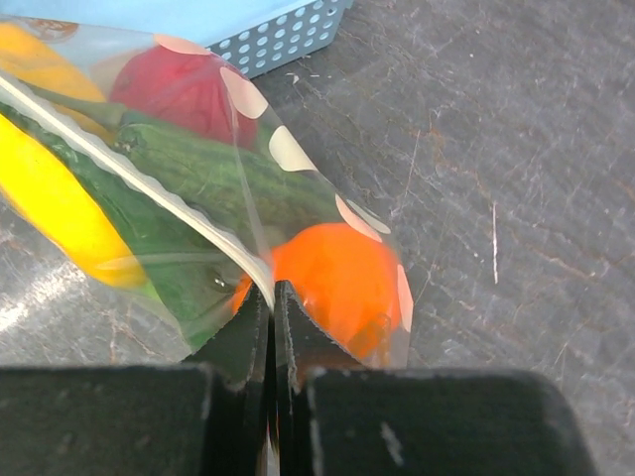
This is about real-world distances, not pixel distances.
What is the direct line distance between the spot at column 161, row 82 and the spot at column 275, row 202?
Approx. 7.1 cm.
Depth of the spot at column 585, row 184 minus depth of the spot at column 256, row 24?
Approx. 11.2 cm.
what depth is the spot at column 161, row 82 at
Approx. 17.6 cm.
